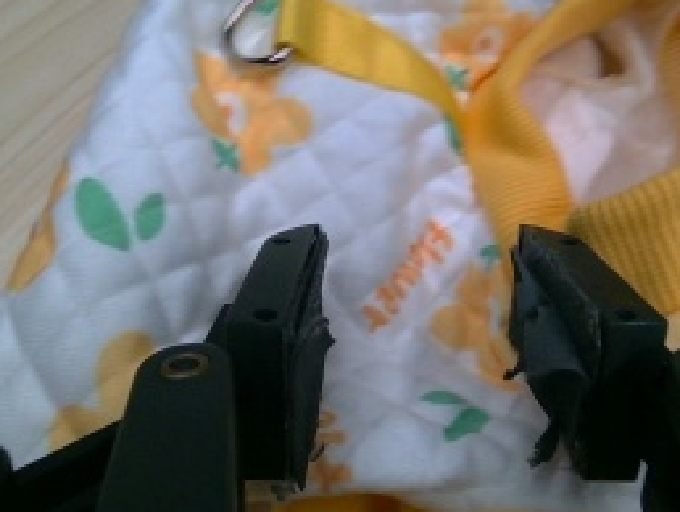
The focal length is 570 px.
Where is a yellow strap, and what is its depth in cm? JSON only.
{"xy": [338, 40], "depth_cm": 11.1}
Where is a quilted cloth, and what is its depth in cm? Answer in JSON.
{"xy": [222, 157], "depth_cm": 10.2}
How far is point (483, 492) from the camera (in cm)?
8.4
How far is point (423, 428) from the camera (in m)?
0.086
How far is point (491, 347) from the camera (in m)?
0.097
